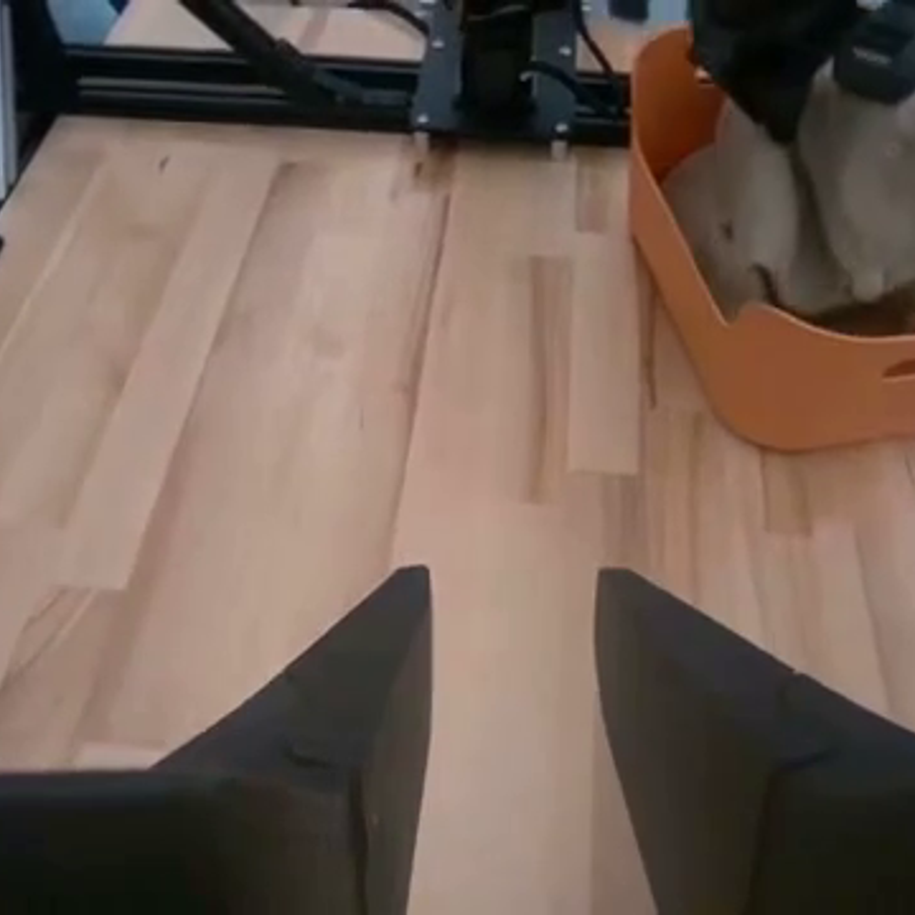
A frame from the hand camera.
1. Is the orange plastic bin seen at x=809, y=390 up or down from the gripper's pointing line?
down
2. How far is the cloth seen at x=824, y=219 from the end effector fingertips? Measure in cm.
42.8 cm
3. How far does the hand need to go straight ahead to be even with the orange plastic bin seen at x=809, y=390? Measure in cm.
32.5 cm
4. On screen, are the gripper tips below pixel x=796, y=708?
no
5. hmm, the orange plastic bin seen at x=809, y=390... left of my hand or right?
right
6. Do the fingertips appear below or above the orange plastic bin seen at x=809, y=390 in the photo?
below
